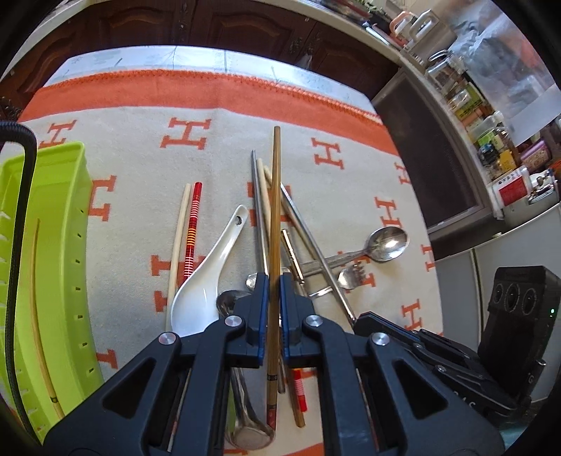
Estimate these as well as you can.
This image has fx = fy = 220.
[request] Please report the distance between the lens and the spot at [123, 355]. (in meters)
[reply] 0.110 m
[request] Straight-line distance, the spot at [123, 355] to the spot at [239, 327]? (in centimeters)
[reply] 12.5 cm
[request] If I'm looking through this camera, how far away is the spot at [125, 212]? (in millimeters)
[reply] 151 mm
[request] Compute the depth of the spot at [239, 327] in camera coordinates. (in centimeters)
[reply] 7.5 cm
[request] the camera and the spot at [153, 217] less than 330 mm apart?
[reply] yes
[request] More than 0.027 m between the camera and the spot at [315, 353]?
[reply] yes
